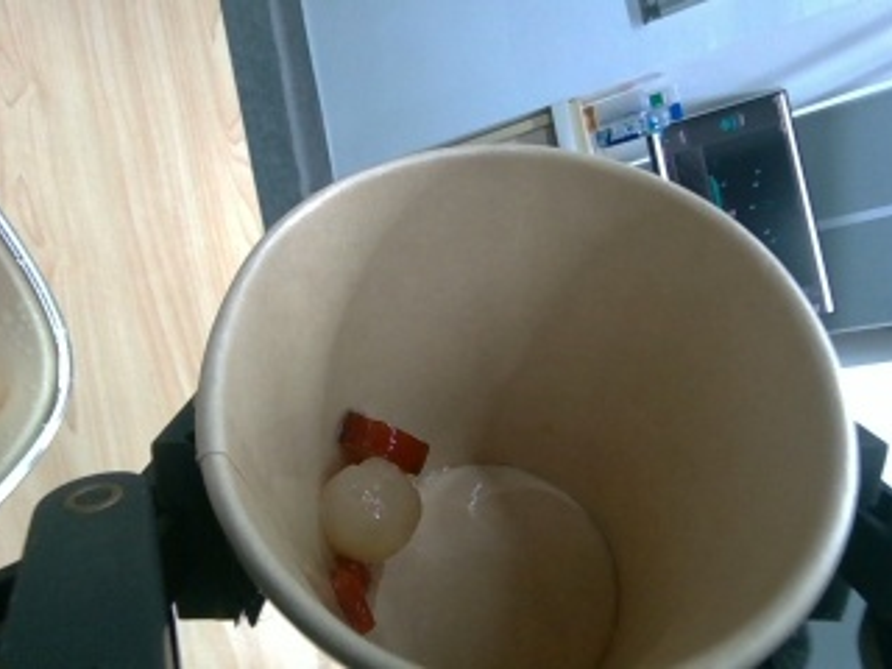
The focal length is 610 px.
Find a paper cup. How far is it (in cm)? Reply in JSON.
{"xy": [531, 419], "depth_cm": 14.3}
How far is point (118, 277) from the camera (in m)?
0.350
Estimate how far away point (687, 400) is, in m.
0.096
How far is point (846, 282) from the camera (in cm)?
210.1
